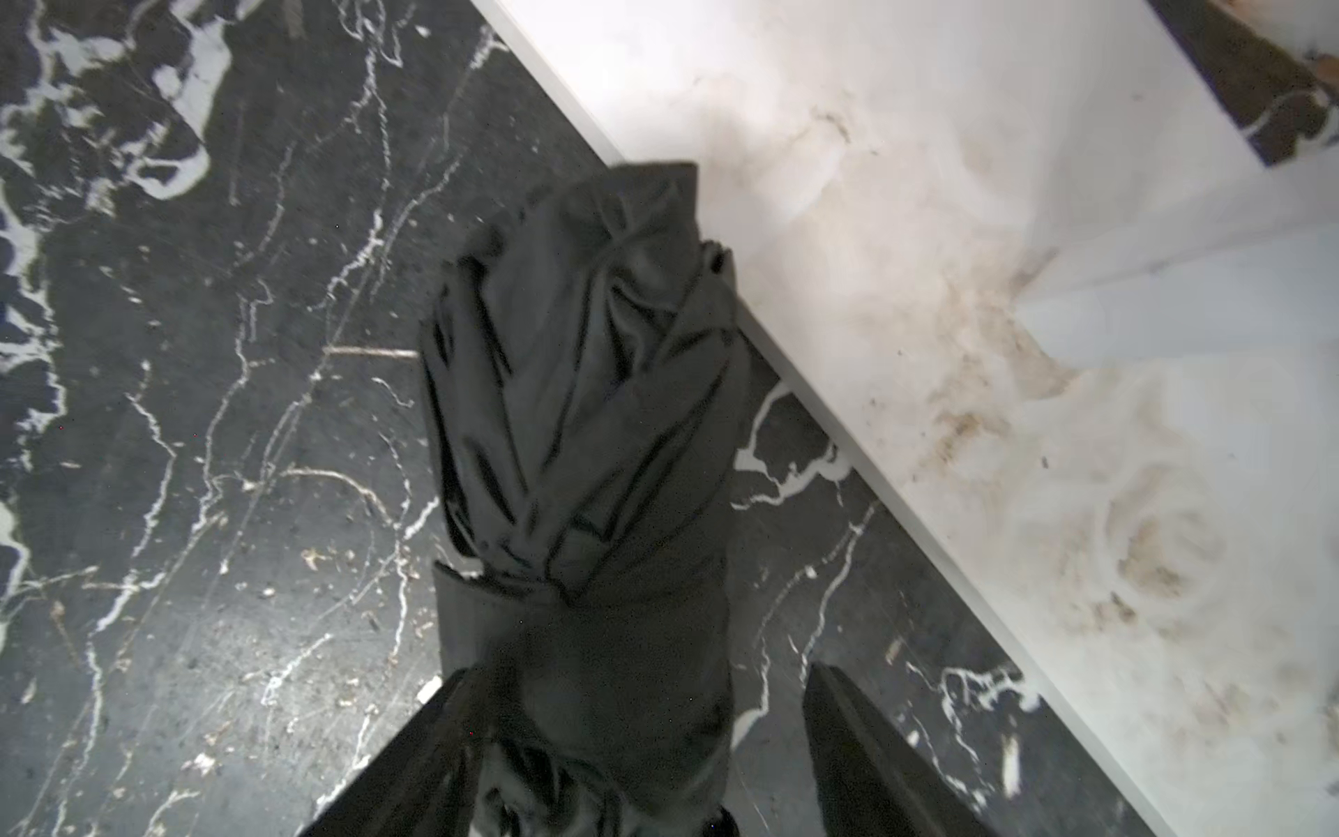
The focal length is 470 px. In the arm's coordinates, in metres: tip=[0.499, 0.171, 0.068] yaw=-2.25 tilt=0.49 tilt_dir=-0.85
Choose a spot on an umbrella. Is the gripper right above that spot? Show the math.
Umbrella: pixel (580, 406)
Going straight down, the gripper lands at: (652, 687)
Error right in the picture ~ -0.014 m
Error up in the picture ~ 0.053 m
Picture right, in the arm's axes = (cos(yaw), sin(yaw)) = (cos(-2.25), sin(-2.25)) = (-0.628, -0.778)
Picture up, in the arm's axes = (-sin(yaw), cos(yaw)) = (0.778, -0.628)
Move = error right * picture right + error up * picture up = -0.014 * (-0.628, -0.778) + 0.053 * (0.778, -0.628) = (0.050, -0.022) m
Target = tip + move = (0.499, 0.171) + (0.050, -0.022) = (0.549, 0.149) m
Length of the move = sqrt(0.050**2 + (-0.022)**2) = 0.055 m
Lined up (within 0.02 m)? 0.055 >= 0.02, so no
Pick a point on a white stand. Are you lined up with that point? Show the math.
White stand: pixel (941, 289)
Going straight down, the gripper lands at: (652, 687)
Error right in the picture ~ 0.089 m
Error up in the picture ~ 0.089 m
Picture right, in the arm's axes = (cos(yaw), sin(yaw)) = (cos(-2.25), sin(-2.25)) = (-0.628, -0.778)
Picture up, in the arm's axes = (-sin(yaw), cos(yaw)) = (0.778, -0.628)
Move = error right * picture right + error up * picture up = 0.089 * (-0.628, -0.778) + 0.089 * (0.778, -0.628) = (0.013, -0.125) m
Target = tip + move = (0.499, 0.171) + (0.013, -0.125) = (0.512, 0.046) m
Length of the move = sqrt(0.013**2 + (-0.125)**2) = 0.126 m
Lined up (within 0.02 m)? 0.126 >= 0.02, so no
